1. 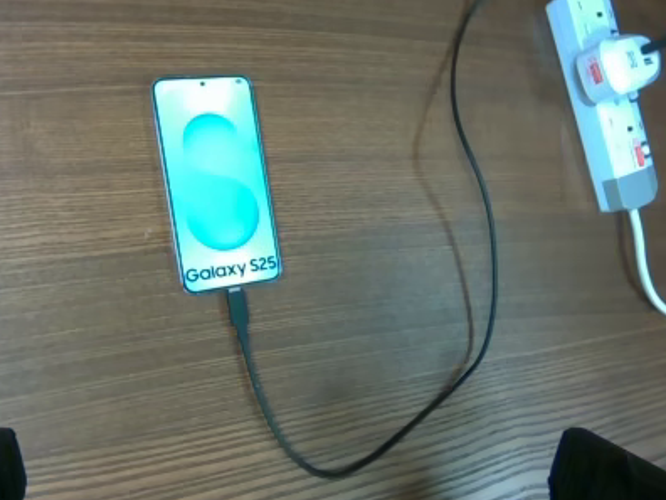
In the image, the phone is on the left.
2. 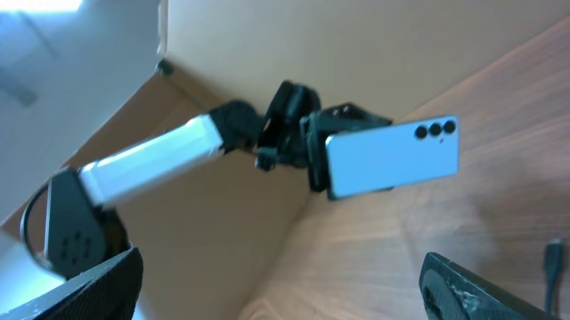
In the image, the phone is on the right.
